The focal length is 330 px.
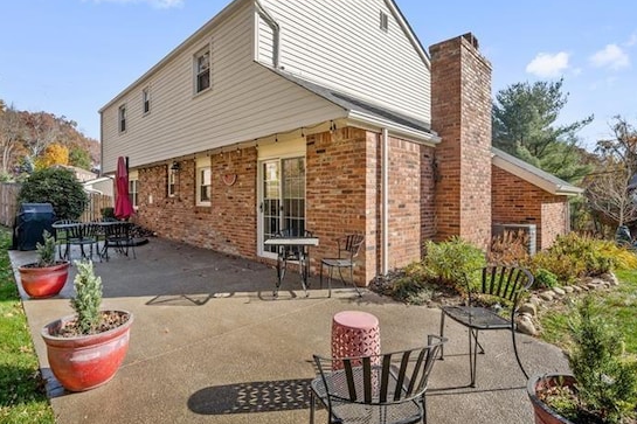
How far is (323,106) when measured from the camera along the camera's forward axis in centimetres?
574

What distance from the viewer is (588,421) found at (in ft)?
5.74

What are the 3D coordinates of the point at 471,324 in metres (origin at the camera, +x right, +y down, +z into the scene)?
(1.35, 0.99, 3.07)

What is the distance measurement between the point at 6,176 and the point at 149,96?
52.6ft

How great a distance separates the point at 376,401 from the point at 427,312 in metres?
3.11

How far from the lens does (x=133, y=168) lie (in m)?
13.3

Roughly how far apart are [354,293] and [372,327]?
9.18 ft

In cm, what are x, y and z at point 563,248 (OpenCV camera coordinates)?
(530, 77, 756)

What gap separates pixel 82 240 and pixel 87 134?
41.2 metres

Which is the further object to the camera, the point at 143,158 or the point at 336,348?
the point at 143,158

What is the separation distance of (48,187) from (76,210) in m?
1.44

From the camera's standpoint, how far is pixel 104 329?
2.80 meters

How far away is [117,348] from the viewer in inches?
110

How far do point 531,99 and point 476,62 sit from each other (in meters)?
17.5

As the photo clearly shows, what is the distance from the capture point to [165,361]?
3.30 m

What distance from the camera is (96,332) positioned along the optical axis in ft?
8.96

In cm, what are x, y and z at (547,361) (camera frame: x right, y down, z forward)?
(228, 149, 352)

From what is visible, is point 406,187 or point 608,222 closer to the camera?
point 406,187

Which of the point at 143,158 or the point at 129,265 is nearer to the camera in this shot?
the point at 129,265

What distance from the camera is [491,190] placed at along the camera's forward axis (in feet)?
30.8

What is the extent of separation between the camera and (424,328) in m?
4.29

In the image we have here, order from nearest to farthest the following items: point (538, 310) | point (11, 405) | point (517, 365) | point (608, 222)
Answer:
1. point (11, 405)
2. point (517, 365)
3. point (538, 310)
4. point (608, 222)

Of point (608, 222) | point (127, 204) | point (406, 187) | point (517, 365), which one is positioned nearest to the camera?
point (517, 365)
